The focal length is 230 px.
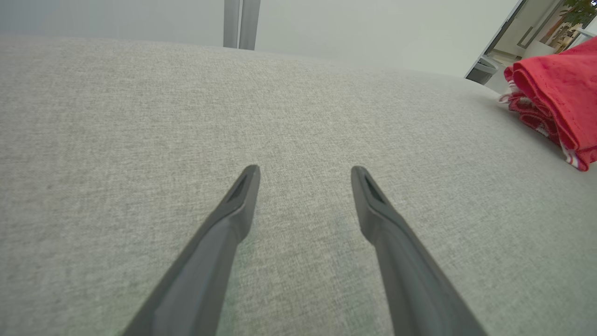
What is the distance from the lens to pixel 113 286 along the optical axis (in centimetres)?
8.0

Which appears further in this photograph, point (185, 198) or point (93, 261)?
point (185, 198)

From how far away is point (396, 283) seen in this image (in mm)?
63

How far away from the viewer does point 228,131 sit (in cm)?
15.1

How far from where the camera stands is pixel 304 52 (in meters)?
0.624

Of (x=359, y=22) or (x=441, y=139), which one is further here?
(x=359, y=22)

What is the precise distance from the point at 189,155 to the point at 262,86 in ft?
0.342

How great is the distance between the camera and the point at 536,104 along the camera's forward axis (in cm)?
30.5

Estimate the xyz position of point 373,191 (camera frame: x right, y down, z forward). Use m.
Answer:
(0.029, 0.013, 0.089)

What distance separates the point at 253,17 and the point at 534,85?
53.8 centimetres

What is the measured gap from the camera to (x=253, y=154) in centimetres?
14.2

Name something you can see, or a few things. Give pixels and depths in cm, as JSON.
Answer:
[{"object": "vertical post", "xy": [240, 24], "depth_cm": 52.2}]

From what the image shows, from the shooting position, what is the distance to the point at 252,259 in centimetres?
10.0

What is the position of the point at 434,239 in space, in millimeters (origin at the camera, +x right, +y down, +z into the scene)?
(80, 48, 133)

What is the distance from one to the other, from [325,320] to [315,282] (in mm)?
15

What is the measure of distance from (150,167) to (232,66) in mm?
144

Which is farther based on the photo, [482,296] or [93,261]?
[482,296]

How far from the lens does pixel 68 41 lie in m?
0.197
